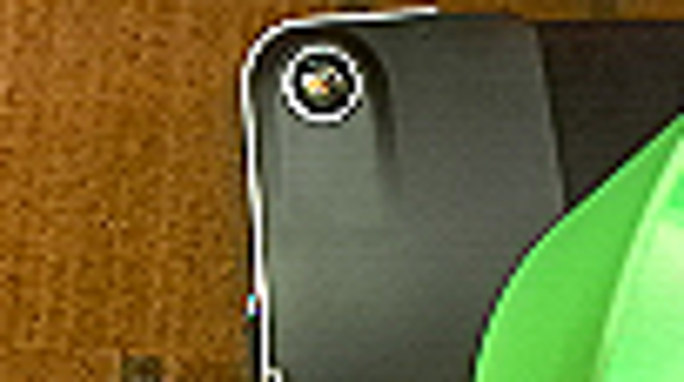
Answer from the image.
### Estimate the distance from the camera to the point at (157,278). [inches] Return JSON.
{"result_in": 27.7}

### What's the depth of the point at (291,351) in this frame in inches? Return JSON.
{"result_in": 16.1}

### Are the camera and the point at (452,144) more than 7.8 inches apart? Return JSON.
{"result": true}

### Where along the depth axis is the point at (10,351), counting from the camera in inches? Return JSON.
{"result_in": 27.2}

